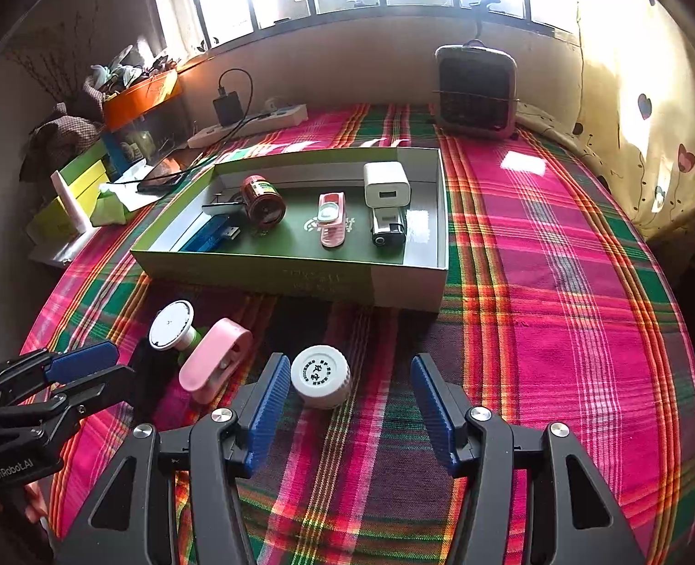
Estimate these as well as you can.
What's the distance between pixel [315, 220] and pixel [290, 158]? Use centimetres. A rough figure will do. 8cm
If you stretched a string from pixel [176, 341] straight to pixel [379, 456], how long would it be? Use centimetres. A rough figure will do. 12cm
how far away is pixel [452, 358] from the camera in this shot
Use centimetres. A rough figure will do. 13cm
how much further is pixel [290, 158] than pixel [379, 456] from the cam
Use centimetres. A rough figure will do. 15cm
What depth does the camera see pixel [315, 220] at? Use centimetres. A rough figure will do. 23cm
